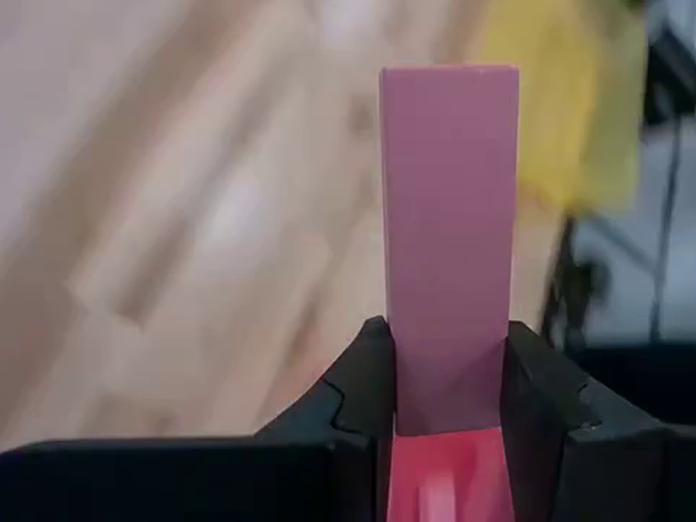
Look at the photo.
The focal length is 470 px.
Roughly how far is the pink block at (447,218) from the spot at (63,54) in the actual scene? 313 millimetres.
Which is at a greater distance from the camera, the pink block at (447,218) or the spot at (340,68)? The spot at (340,68).
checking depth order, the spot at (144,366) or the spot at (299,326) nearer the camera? The spot at (144,366).
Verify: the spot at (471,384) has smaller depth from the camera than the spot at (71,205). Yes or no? Yes.
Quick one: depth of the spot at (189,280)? 315 millimetres.
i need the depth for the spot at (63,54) 305 millimetres.
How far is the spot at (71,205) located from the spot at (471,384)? 277 millimetres.
